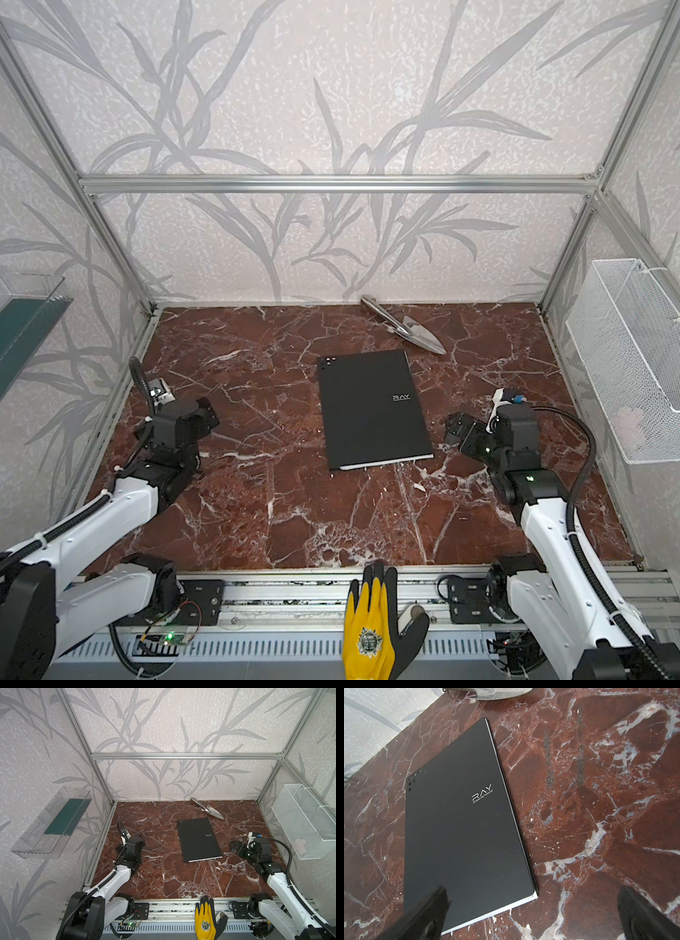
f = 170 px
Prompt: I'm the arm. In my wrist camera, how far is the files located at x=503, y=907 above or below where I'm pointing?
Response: 13.4cm down

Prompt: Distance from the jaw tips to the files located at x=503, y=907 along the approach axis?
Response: 7.7cm

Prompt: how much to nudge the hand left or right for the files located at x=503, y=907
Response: 3.3cm left

